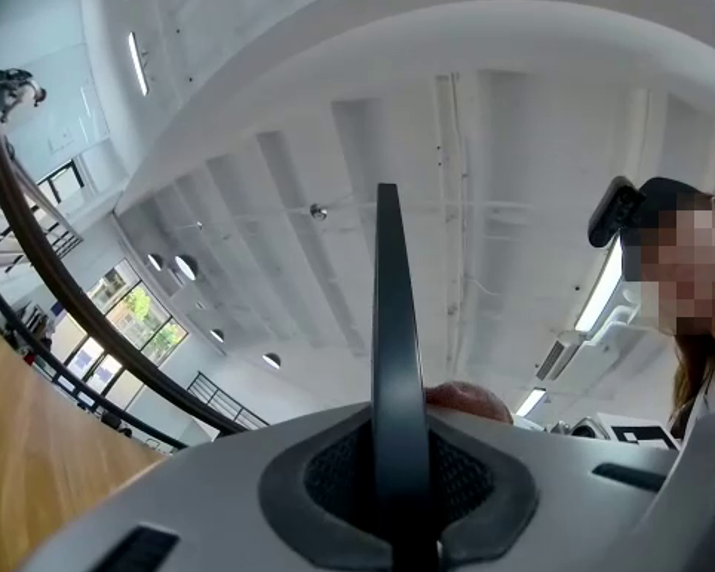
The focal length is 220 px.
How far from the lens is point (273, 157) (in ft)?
9.895

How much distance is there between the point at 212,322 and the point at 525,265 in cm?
766.2

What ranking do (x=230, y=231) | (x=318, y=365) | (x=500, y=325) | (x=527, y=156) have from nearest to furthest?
(x=527, y=156)
(x=500, y=325)
(x=230, y=231)
(x=318, y=365)

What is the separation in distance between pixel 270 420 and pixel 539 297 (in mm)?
6493

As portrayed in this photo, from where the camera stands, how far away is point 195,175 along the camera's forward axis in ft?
12.753

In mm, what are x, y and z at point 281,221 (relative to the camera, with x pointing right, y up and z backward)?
(-1302, 1088, -3733)

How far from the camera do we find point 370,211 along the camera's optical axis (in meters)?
2.847

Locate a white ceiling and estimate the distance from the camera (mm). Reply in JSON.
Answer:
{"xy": [436, 140], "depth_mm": 1848}

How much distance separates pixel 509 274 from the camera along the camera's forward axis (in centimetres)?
237.9

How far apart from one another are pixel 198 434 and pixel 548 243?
904.8 cm

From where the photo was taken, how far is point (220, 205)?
4.142 m

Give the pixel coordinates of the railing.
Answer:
(22, 206)

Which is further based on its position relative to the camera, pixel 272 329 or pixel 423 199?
pixel 272 329

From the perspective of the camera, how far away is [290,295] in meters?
5.084

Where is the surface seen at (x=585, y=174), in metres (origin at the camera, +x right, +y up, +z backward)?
(2.022, 1.064, -1.325)

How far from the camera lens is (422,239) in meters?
2.726

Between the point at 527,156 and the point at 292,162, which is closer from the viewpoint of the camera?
the point at 527,156

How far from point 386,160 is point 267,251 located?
122.18 inches

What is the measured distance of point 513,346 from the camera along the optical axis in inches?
118.18
